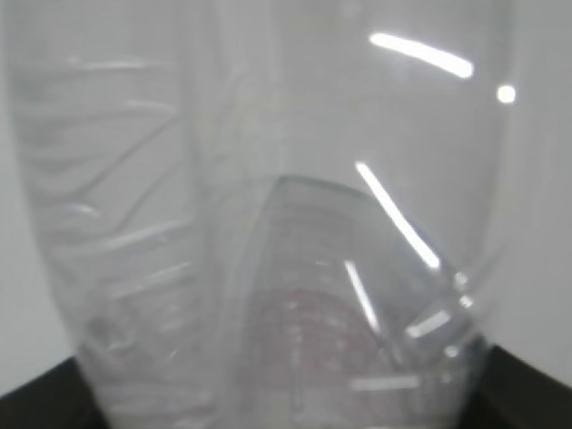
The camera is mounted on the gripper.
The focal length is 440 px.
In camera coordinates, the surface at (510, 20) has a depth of 32 cm.
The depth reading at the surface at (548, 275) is 29 cm.
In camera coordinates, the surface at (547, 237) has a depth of 29 cm.
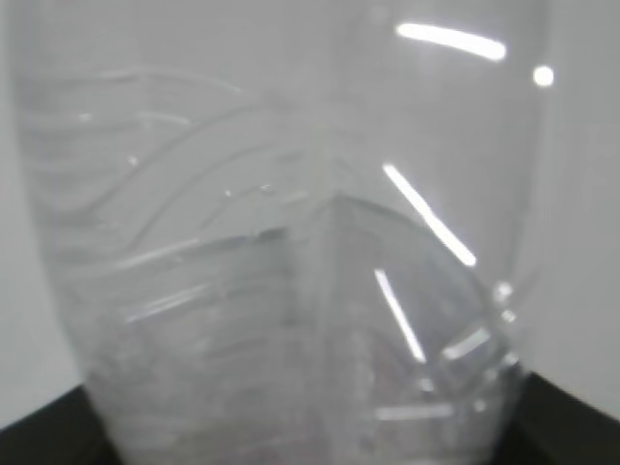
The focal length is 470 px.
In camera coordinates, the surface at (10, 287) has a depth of 35 cm.
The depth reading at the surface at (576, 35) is 34 cm.
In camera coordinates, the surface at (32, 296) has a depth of 37 cm.
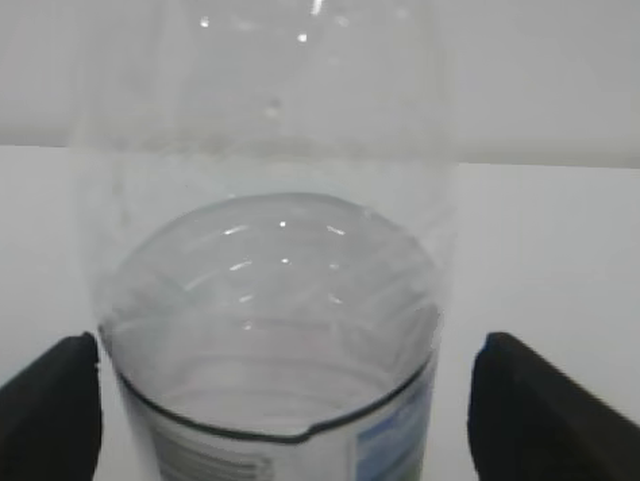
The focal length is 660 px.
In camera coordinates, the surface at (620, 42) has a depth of 36 cm.
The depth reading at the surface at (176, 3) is 36 cm.
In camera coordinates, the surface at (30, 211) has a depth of 35 cm.
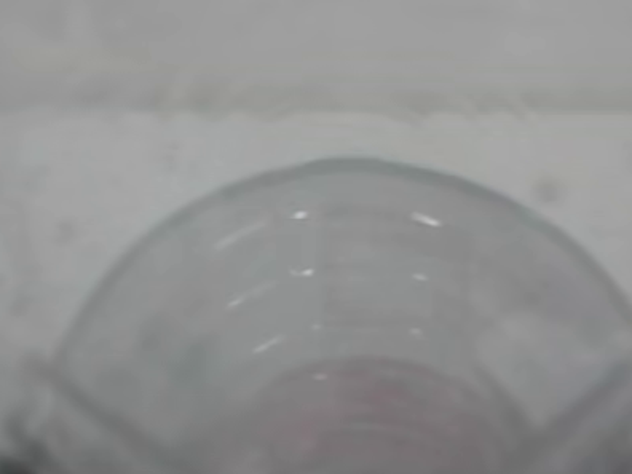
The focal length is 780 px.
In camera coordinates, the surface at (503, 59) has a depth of 34 cm.
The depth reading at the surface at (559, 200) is 29 cm.
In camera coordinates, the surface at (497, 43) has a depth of 33 cm.
